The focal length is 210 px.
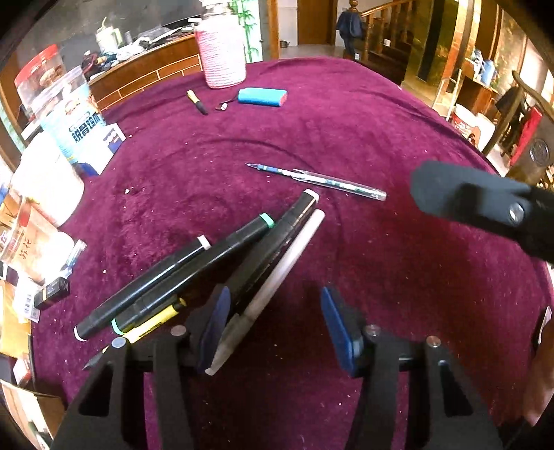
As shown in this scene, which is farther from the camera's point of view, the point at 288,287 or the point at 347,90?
the point at 347,90

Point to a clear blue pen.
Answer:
[319, 180]

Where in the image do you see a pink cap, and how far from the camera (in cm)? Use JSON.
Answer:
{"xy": [204, 242], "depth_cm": 14.8}

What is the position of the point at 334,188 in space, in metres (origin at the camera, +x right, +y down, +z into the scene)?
(0.053, -0.040, 0.185)

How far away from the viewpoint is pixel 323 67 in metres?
0.370

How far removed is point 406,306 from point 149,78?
1123 millimetres

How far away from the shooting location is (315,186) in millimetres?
187

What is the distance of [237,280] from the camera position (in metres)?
0.132

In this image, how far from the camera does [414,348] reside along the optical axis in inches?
2.46

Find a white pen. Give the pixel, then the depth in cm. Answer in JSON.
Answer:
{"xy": [277, 277], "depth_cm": 13.9}

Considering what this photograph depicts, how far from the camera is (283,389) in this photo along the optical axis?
107 millimetres

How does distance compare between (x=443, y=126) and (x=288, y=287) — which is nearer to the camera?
(x=288, y=287)

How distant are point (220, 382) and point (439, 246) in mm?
207

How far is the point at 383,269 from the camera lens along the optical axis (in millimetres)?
145

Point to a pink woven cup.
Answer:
[222,52]

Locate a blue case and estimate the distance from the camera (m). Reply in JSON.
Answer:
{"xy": [263, 97], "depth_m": 0.260}

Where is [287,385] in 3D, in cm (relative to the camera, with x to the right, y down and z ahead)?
(0.7, 9.6, 10.9)

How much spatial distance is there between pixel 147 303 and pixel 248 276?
2.91 inches

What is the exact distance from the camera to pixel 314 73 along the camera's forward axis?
1.139 feet

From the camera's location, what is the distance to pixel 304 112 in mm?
256

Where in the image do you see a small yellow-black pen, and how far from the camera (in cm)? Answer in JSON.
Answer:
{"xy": [196, 101], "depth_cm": 28.0}

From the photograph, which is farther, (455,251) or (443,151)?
(443,151)

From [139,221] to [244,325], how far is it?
0.461ft
